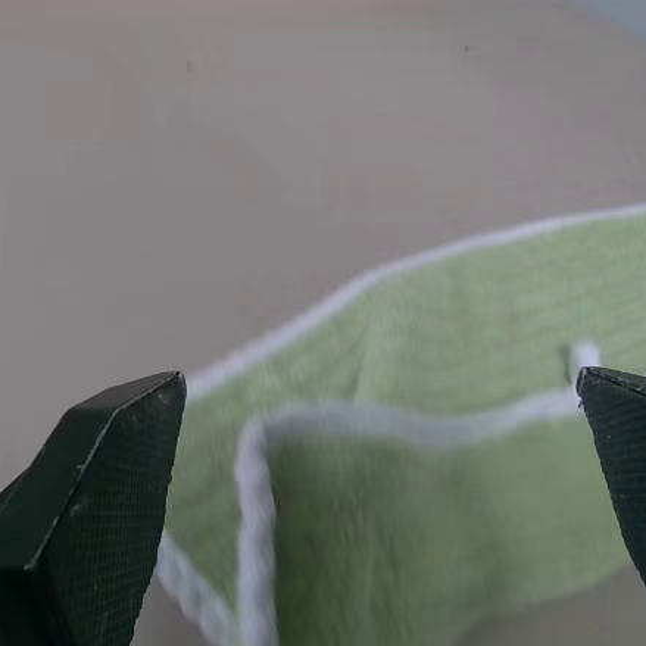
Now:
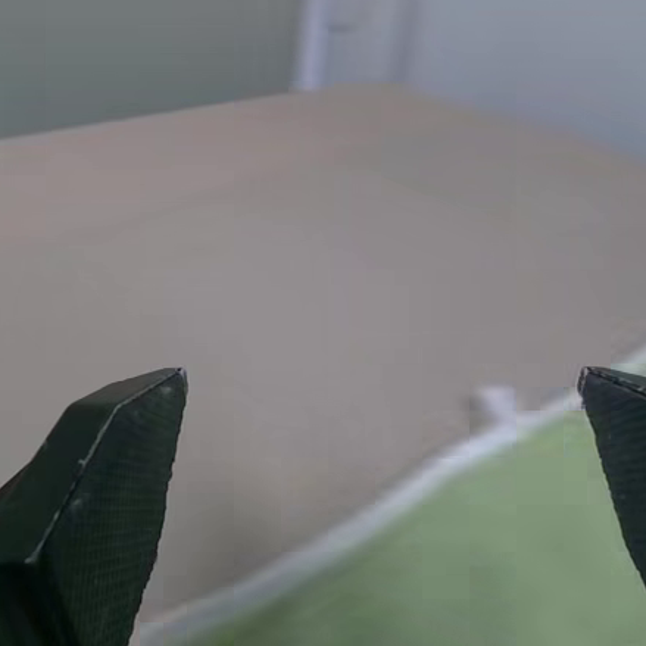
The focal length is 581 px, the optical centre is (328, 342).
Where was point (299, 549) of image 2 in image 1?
[269, 332]
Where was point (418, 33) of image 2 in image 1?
out of view
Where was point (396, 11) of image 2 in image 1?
out of view
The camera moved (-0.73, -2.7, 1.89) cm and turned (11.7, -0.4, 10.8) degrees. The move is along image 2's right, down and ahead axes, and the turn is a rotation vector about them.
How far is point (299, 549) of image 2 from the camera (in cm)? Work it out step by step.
In image 1: (269, 332)
Lens distortion: small
Corrected for the turn = (269, 332) rotated by (-11.7, 0.4, -10.8) degrees = (282, 462)
Parallax in y = 462 - 549 = -87 px
Pixels from centre = 462 - 342 = 120 px
Depth = (focal length * move down - pixels from centre * move ahead) / parallax = (581 * (-2.7) - 120 * 1.89) / (-87) = (-1568.7 - 226.8) / (-87) = -1795.5 / (-87) = 20.6 cm
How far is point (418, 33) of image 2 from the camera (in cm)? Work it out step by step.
In image 1: out of view, so can't triangulate
Estimated depth: about 92.2 cm
